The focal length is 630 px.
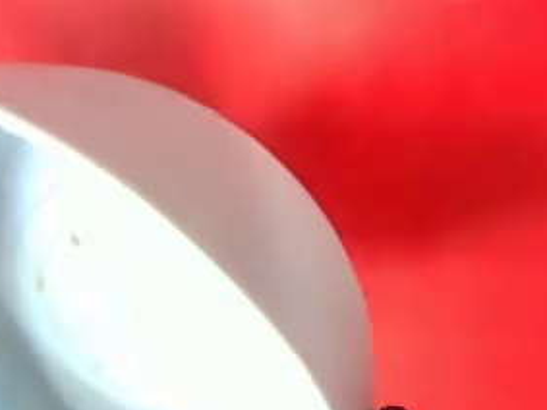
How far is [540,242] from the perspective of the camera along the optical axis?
0.502ft

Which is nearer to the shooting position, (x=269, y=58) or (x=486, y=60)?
(x=486, y=60)

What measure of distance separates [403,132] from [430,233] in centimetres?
2.8

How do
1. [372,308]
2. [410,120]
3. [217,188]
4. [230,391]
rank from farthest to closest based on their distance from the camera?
[372,308]
[410,120]
[230,391]
[217,188]

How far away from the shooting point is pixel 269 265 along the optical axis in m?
0.080

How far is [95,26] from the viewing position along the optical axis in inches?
7.72

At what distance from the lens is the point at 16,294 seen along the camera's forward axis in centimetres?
14.3

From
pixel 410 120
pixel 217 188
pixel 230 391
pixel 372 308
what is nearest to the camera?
pixel 217 188

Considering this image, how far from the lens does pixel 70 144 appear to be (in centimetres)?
7.7

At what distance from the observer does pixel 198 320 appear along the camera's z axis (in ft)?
0.427

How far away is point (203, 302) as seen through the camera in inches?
5.03

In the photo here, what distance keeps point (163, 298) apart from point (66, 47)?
0.348 ft

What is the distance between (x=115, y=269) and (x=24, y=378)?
3.4cm

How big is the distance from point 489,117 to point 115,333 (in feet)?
0.329

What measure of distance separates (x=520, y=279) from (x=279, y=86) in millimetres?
84

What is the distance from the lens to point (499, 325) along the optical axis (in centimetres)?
16.4

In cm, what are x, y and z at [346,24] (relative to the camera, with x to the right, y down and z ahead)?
(1.9, -4.7, 16.1)

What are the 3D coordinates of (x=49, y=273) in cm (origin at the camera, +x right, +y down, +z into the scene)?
(-4.6, 1.4, 14.0)

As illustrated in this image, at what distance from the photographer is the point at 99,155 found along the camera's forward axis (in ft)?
0.251

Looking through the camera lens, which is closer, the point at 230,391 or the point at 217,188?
the point at 217,188

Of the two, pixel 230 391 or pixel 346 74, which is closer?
pixel 230 391

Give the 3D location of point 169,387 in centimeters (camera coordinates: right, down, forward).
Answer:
(-2.2, 3.9, 13.8)

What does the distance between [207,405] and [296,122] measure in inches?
3.09
